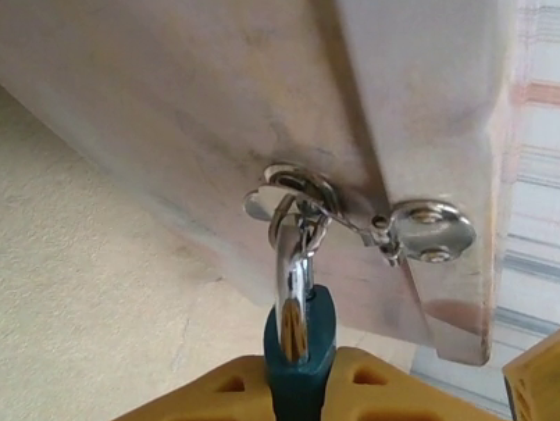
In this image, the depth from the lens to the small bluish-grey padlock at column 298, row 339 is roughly 78 mm.
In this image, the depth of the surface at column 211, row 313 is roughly 215 mm.
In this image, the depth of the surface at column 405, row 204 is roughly 80 mm.
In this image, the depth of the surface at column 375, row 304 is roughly 153 mm.
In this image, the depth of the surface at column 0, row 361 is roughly 133 mm.
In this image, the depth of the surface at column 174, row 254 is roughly 184 mm.
